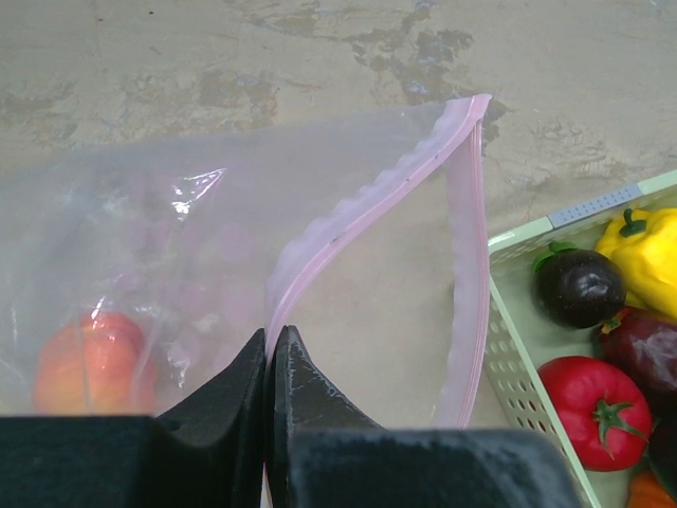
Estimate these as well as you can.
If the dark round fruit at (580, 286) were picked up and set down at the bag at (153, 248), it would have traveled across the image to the left.
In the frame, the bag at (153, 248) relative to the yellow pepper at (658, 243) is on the left.
